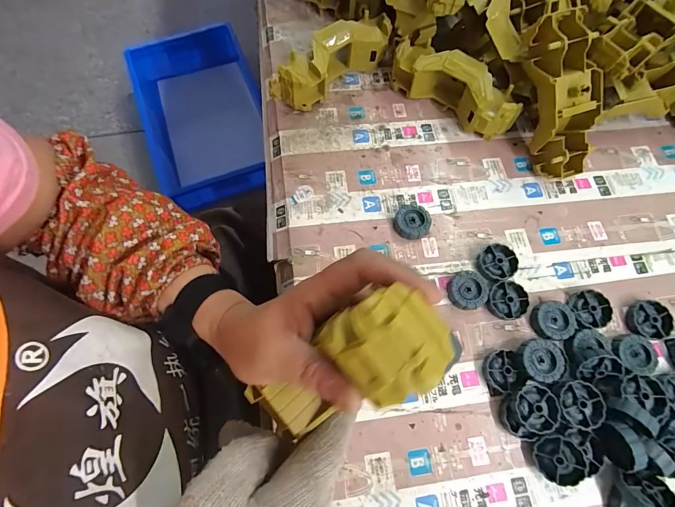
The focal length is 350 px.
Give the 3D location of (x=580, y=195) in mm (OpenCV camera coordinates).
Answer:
(285, -68, 407)

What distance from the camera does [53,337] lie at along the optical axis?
0.205 meters

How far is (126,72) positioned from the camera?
1.410m

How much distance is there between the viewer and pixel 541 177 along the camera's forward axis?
1.354ft

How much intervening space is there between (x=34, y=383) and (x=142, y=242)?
11.7 centimetres

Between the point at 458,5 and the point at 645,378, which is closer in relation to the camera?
the point at 645,378

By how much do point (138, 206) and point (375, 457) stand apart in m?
0.303

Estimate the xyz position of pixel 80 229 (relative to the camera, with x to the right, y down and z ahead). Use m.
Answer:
(-0.206, -0.019, 0.280)

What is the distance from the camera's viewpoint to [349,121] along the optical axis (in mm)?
444

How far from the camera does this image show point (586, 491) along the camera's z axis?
0.312m

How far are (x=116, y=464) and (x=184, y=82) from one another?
1546 millimetres

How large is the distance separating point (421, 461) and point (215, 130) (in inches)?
60.45

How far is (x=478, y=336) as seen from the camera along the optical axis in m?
0.350

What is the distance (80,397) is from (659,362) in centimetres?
49.2

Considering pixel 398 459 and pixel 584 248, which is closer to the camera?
pixel 398 459

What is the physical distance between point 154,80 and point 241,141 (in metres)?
0.403

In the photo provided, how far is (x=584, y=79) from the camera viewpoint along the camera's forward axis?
356 millimetres

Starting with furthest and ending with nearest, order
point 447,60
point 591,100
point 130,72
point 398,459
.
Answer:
point 130,72 → point 447,60 → point 591,100 → point 398,459

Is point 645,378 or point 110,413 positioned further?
point 645,378

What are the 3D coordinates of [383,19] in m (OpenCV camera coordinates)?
(0.058, -0.295, 0.439)

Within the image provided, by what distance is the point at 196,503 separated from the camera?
18.9cm

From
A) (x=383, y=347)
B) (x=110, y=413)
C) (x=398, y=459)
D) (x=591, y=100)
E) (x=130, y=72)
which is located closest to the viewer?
(x=383, y=347)

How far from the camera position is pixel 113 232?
273 mm
